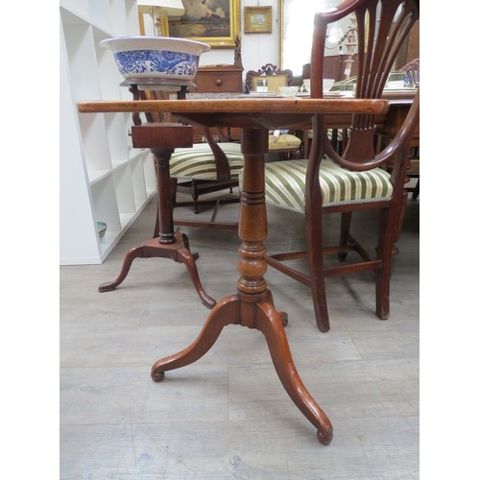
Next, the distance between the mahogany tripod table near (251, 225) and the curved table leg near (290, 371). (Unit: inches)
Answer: approx. 14.1 inches
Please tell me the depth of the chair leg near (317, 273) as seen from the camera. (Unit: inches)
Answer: approx. 54.9 inches
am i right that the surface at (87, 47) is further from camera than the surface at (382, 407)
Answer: yes
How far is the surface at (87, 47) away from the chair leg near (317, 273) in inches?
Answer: approx. 52.4 inches
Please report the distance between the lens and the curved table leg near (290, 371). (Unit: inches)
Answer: approx. 43.2 inches
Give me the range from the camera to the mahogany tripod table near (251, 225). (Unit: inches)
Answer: approx. 43.2 inches
